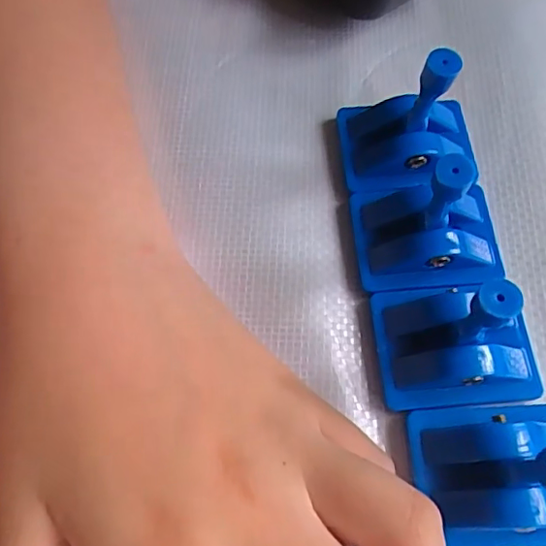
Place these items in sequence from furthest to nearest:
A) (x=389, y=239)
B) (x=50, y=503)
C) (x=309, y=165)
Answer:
1. (x=309, y=165)
2. (x=389, y=239)
3. (x=50, y=503)

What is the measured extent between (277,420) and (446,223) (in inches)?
2.97

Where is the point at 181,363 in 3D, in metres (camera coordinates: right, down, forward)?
(-0.021, 0.020, 0.127)

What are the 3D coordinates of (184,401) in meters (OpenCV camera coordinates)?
(-0.020, 0.028, 0.123)

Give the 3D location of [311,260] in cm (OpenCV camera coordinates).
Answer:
(1.2, -0.5, 17.3)

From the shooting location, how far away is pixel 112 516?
11.0 centimetres

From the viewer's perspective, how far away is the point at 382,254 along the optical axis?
16.5cm

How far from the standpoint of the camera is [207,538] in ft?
0.360

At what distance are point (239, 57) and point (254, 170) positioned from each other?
5.2 cm

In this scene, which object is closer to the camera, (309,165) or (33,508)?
(33,508)

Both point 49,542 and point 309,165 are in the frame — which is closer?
point 49,542

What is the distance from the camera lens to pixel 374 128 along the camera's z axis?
0.182 m

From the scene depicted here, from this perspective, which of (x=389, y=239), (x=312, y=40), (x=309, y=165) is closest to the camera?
(x=389, y=239)

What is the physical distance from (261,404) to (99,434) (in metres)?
0.036

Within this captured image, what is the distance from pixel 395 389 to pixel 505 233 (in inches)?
2.60

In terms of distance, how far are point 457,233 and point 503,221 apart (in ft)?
0.095

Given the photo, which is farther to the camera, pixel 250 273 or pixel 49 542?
pixel 250 273

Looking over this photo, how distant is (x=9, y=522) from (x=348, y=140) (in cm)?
14.5

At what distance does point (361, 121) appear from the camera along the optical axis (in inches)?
7.33

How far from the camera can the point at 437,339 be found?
0.496 feet

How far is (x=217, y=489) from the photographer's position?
0.115 meters

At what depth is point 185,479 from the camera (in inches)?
4.48

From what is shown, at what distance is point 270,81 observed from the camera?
0.655 feet
